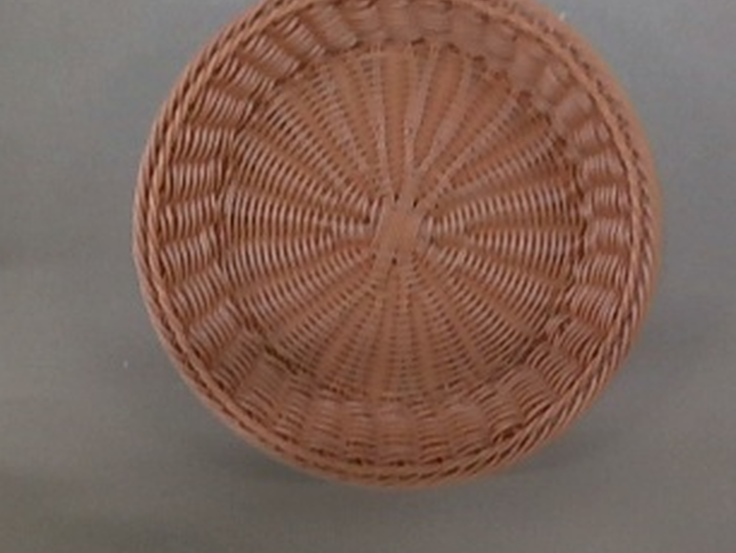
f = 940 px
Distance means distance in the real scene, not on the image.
The point at column 681, row 22 lies at a distance from the point at column 376, row 506 of about 0.36 m.
The scene depth at the point at column 56, row 414 is 0.61 m.
Looking through the camera, the point at column 210, row 448 is about 0.60 m away.
The distance between the lens and the point at column 212, row 414 is 0.60 m.
Along the camera's viewing axis, the point at column 681, row 22 is 0.55 m out.
The camera sees the point at column 364, row 458 at a depth of 0.55 m.
